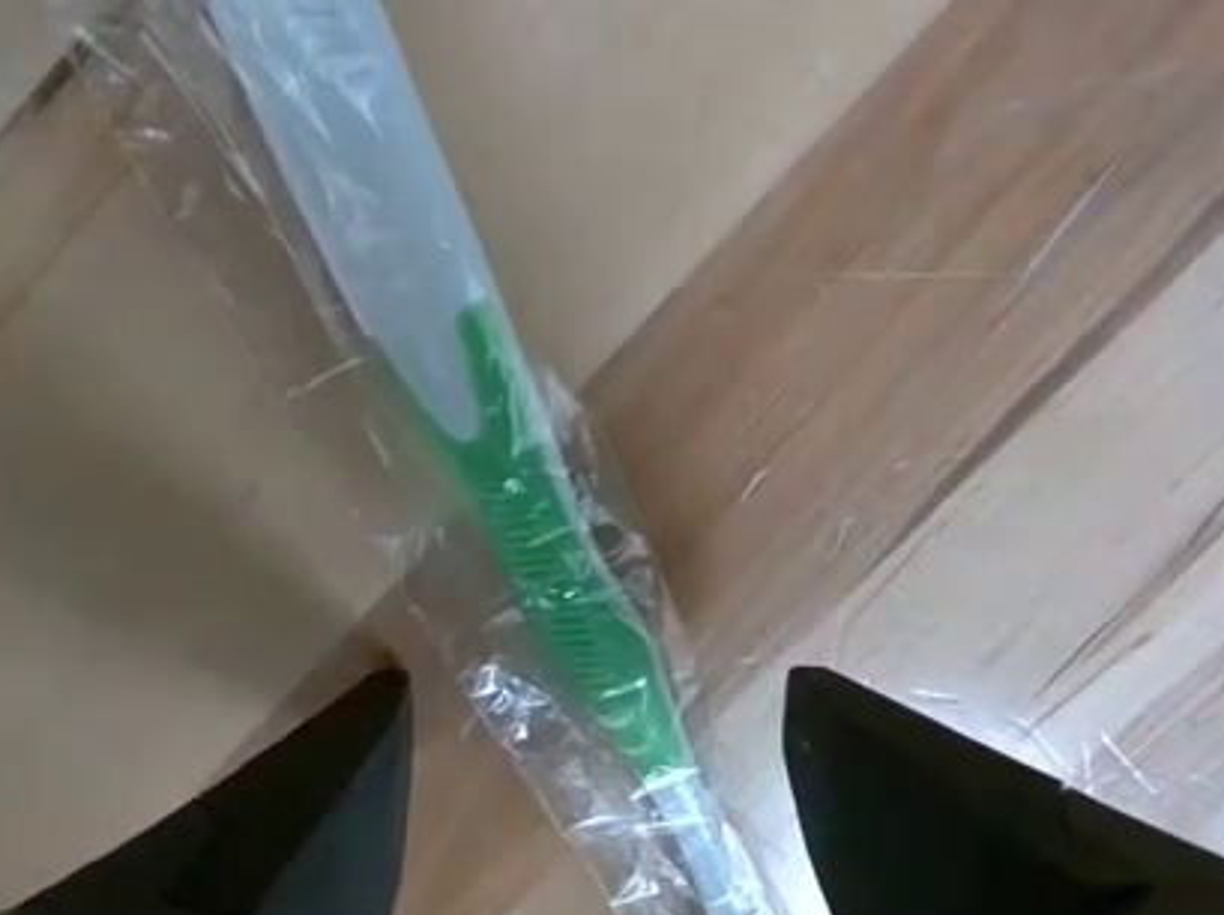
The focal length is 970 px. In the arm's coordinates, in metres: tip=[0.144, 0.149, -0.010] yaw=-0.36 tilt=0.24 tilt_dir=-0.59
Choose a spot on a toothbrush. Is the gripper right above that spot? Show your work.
Toothbrush: pixel (312, 49)
Spot straight below the gripper: (617, 704)
Gap right in the image ≈ -0.029 m
Gap up in the image ≈ 0.065 m
Image right, in the arm's axes = (cos(yaw), sin(yaw)) = (cos(-0.36), sin(-0.36)) = (0.936, -0.352)
Image up, in the arm's axes = (-sin(yaw), cos(yaw)) = (0.352, 0.936)
Move = gap right * image right + gap up * image up = -0.029 * (0.936, -0.352) + 0.065 * (0.352, 0.936) = (-0.004, 0.071) m
New position = tip + move = (0.144, 0.149) + (-0.004, 0.071) = (0.140, 0.220) m
Length of the move = sqrt((-0.004)^2 + 0.071^2) = 0.071 m
Lined up (within 0.02 m)? 0.071 >= 0.02, so no
